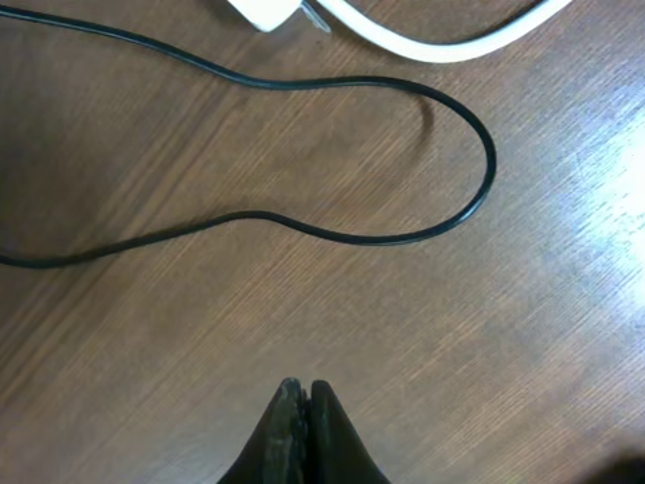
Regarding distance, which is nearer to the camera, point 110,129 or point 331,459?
point 331,459

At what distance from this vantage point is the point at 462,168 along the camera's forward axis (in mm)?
238

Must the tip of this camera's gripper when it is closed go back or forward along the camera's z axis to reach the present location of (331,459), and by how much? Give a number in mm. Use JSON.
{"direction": "back", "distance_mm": 34}

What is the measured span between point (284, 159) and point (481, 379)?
17.6cm

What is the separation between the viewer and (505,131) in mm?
231

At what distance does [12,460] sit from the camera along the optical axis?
31.8cm

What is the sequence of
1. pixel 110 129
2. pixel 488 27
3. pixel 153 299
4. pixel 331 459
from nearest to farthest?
pixel 331 459 → pixel 488 27 → pixel 110 129 → pixel 153 299

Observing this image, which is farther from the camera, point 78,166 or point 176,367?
point 176,367

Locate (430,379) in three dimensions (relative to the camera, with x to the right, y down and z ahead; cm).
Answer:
(6.6, 8.4, 26.9)

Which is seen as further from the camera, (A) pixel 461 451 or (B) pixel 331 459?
(A) pixel 461 451

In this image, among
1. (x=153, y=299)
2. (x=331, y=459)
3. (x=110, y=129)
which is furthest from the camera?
(x=153, y=299)

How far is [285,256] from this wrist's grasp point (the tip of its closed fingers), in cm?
16.8

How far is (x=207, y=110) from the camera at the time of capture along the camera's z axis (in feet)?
0.802

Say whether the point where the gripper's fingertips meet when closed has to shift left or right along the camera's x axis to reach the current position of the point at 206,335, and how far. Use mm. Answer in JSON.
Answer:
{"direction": "left", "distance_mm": 71}

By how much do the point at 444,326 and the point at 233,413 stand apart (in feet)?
0.489

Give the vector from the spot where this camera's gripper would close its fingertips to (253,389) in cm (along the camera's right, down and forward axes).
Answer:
(-4.2, 6.1, 18.8)

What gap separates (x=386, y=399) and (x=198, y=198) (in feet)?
0.558

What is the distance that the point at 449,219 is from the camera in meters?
0.245

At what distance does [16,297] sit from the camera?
286 millimetres

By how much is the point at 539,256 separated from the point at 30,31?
31.8 cm

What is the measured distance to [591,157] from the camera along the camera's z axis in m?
0.230

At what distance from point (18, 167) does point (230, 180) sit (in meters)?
0.138

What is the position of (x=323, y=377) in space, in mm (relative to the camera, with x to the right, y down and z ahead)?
(0, 85, 276)

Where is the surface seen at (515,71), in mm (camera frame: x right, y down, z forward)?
(99, -87, 224)

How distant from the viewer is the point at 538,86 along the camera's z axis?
225 mm

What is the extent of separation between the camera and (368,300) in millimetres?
261

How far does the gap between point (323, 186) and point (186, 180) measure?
0.081m
